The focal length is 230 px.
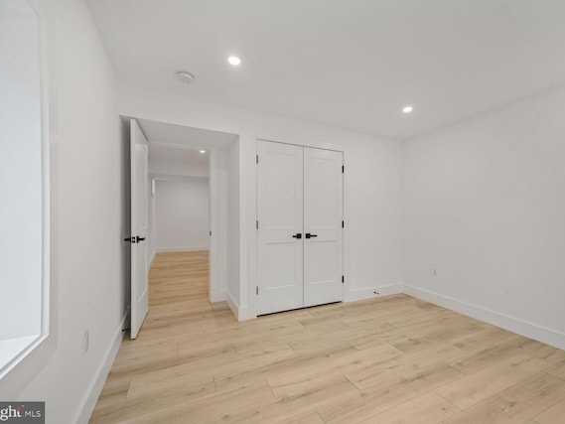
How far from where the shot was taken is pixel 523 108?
2.23 metres

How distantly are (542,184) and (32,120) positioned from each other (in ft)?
12.1

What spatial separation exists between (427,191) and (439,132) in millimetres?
817

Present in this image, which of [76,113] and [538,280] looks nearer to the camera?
[76,113]

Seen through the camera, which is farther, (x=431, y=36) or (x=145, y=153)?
(x=145, y=153)

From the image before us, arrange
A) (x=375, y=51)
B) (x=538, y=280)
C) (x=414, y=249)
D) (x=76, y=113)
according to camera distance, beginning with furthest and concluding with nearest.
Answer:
(x=414, y=249), (x=538, y=280), (x=375, y=51), (x=76, y=113)

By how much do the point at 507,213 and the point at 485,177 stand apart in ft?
1.57

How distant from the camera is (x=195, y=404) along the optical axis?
4.85ft

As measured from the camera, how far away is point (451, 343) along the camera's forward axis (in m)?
2.10

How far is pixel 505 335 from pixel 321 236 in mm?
2150

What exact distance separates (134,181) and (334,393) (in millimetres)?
2457

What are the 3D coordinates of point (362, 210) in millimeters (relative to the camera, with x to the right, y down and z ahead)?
(1207, -28, 3339)

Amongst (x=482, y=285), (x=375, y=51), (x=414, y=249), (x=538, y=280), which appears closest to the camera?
(x=375, y=51)

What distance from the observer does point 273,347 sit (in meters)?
2.11

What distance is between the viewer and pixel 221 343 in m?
2.21

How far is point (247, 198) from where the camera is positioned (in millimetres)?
2719

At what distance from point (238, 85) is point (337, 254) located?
7.70 ft

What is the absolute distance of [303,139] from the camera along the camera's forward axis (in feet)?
9.76

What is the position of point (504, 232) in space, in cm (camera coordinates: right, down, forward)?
(245, 23, 239)

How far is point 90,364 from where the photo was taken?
149cm

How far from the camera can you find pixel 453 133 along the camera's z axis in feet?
9.51

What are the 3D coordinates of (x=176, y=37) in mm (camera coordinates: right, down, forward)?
(-732, -1219, 1649)
